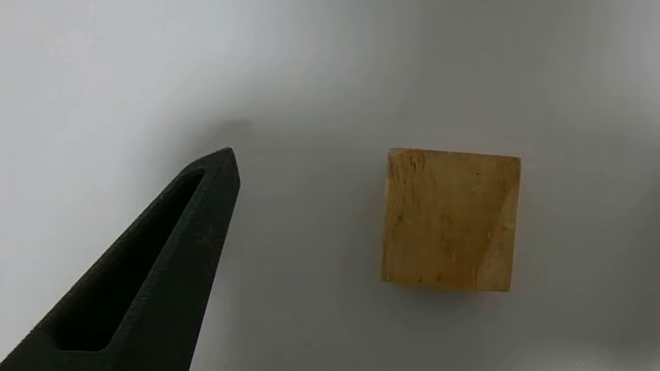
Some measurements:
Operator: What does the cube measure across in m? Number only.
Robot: 0.025
